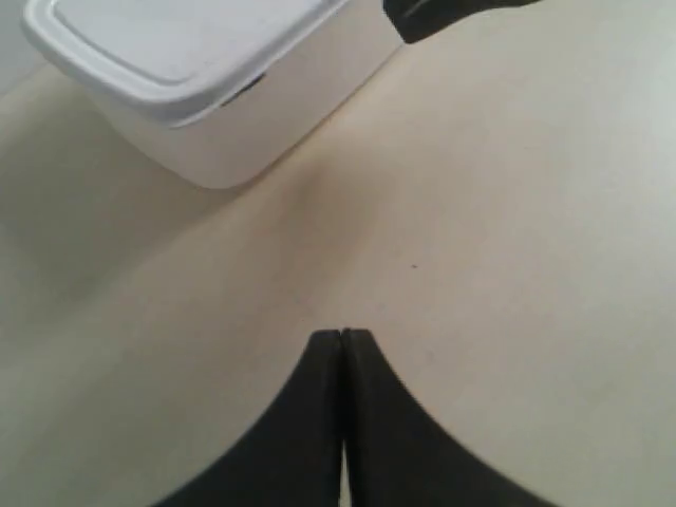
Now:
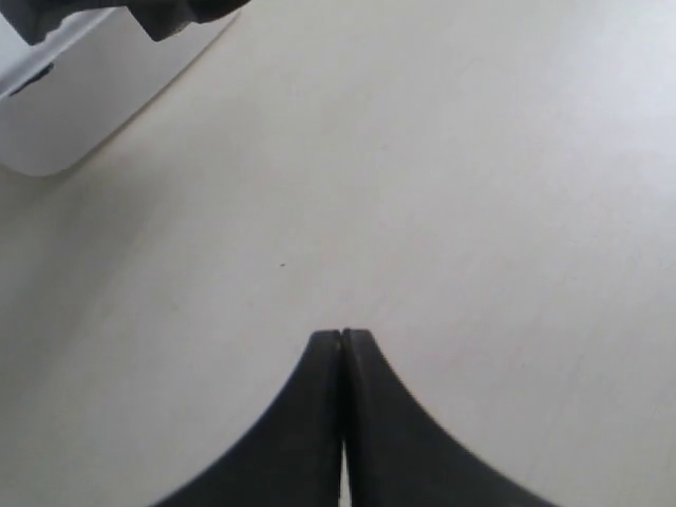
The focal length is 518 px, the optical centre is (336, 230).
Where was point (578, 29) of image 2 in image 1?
out of view
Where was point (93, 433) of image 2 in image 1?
[220, 433]
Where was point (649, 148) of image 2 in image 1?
out of view
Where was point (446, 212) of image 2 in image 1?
[599, 229]
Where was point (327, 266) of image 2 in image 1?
[465, 277]
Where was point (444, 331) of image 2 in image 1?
[603, 360]
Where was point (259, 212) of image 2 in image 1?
[387, 214]
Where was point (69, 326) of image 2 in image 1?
[192, 318]
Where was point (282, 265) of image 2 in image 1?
[414, 272]
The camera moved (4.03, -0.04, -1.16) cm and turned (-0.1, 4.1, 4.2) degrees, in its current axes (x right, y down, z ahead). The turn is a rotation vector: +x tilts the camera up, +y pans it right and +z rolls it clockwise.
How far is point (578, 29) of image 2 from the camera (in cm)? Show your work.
Same point in image 1: out of view, so can't triangulate
Depth by eye ≈ 27.3 cm
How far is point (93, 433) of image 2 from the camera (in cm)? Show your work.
Same point in image 1: (220, 433)
Lens distortion: small
Corrected for the turn = (220, 433) rotated by (0.1, -4.1, -4.2) degrees = (196, 445)
Parallax in x = 196 - 93 = 103 px
Pixels from centre = 196 - 336 = -140 px
Depth = (focal length · move right - pixels from centre · move ahead) / parallax = (518 · 4.03 - (-140) · (-1.16)) / 103 = (2087.54 - 162.4) / 103 = 1925.14 / 103 = 18.7 cm
